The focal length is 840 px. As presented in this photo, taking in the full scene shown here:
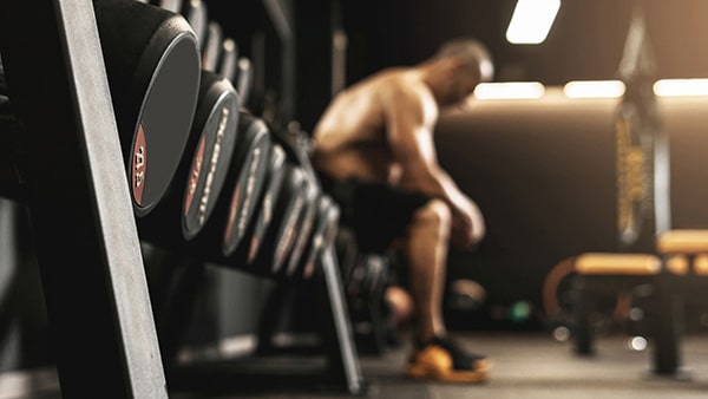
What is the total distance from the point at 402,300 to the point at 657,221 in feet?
11.1

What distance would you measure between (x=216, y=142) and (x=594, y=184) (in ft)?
25.8

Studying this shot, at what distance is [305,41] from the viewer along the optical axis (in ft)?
22.4

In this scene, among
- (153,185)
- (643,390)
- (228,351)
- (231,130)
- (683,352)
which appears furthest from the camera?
(683,352)

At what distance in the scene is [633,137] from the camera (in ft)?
14.5

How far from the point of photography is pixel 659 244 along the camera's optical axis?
3639 mm

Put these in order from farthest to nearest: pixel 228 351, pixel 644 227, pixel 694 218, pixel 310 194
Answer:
pixel 694 218, pixel 228 351, pixel 644 227, pixel 310 194

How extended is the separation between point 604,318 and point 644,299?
4041 millimetres

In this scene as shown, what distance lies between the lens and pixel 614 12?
7453 mm

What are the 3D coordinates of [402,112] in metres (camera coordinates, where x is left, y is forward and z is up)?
(-0.20, 3.36, 0.35)

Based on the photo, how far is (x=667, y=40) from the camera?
8.00 metres

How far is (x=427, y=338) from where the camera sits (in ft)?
10.3

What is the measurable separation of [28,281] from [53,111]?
1.84 m

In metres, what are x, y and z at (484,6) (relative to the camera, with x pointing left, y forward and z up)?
(-1.17, 7.52, 1.73)

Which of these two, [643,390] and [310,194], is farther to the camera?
[643,390]

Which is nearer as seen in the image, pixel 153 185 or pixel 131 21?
pixel 131 21

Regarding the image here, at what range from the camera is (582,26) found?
7.77 metres

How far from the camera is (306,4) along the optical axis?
6.95 metres

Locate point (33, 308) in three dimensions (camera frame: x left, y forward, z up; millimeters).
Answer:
(895, 2344, -305)

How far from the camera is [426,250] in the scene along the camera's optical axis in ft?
10.7

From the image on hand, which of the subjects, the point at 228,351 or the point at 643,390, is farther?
the point at 228,351

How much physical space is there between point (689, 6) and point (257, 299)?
4807 mm

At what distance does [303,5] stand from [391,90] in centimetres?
374
